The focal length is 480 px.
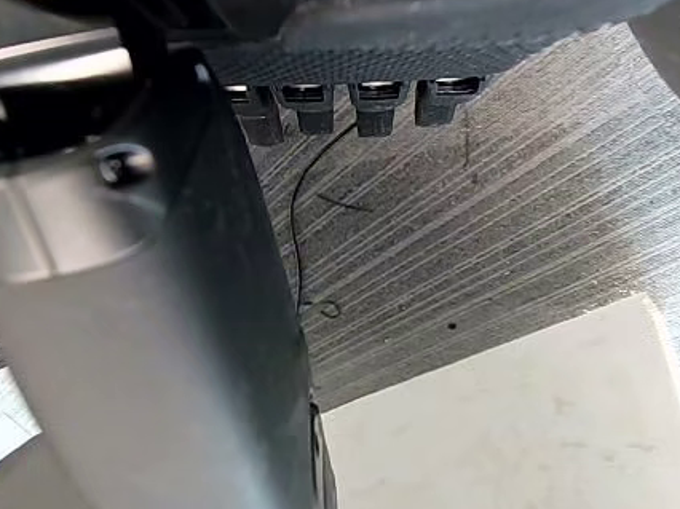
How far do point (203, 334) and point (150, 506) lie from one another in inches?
1.34

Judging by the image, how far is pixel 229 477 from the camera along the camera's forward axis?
76 mm

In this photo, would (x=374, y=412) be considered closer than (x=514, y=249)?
No

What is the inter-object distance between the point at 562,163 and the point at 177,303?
2.062ft

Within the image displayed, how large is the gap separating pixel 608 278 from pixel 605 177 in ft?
0.52

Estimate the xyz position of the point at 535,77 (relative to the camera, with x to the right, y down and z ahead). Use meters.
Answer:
(0.226, -0.205, 0.545)

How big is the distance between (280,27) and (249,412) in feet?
0.18

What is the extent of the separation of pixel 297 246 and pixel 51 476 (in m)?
0.59

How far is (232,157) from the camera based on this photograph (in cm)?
6.6

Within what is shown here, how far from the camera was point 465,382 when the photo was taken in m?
0.81

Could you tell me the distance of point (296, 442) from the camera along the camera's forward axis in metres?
0.08

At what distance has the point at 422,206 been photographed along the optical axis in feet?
2.25

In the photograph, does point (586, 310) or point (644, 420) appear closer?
point (644, 420)

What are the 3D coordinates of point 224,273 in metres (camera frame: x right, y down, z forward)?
(-0.015, 0.002, 0.064)

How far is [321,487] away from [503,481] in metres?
0.60

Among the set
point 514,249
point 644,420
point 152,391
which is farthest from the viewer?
point 514,249

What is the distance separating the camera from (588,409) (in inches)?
24.12

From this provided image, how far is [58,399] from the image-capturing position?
6.4cm

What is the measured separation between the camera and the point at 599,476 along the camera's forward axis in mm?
538

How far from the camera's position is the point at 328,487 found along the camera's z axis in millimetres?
130

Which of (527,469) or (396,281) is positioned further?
(396,281)

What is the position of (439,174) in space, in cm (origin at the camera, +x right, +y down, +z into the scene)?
(13.7, -11.0, 65.1)

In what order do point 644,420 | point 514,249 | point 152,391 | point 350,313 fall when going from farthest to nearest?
point 350,313 > point 514,249 > point 644,420 > point 152,391
